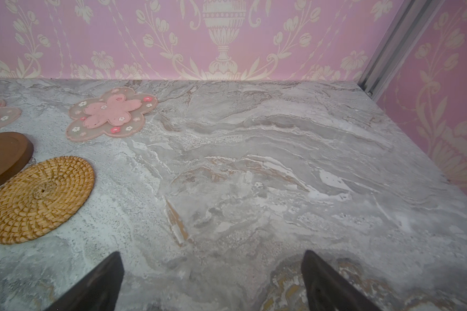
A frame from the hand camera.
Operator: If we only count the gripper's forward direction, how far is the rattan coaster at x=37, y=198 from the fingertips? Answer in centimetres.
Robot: about 10.5 centimetres
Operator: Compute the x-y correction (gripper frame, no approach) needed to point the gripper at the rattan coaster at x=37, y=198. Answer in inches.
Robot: left 7.7 inches, then down 1.7 inches
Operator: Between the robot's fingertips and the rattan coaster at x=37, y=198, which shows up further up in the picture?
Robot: the rattan coaster at x=37, y=198
